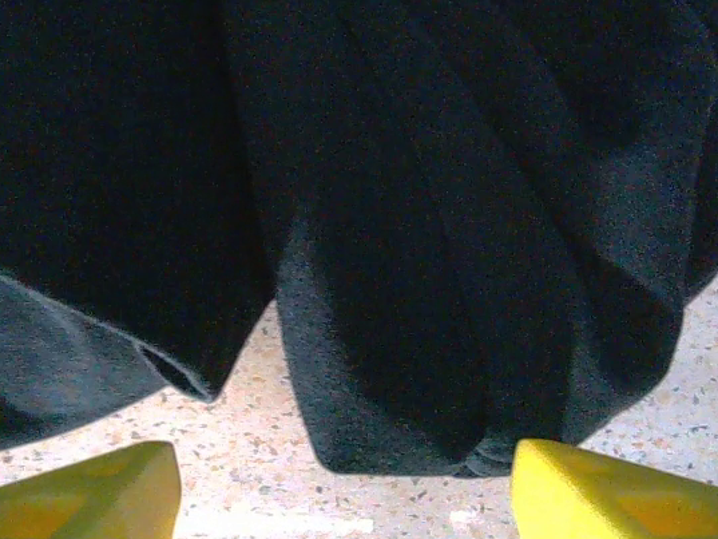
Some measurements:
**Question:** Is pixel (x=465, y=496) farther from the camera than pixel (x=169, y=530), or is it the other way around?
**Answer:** Pixel (x=465, y=496).

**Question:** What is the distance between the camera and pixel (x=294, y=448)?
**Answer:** I'd estimate 6.6 inches.

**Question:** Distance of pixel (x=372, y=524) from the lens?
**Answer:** Roughly 6.7 inches from the viewpoint.

